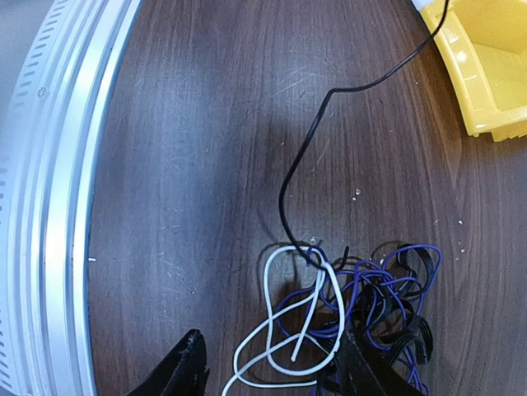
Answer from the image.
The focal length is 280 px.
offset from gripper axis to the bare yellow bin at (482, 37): Right 8 inches, then up 6 inches.
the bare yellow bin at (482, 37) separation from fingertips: 13 inches.
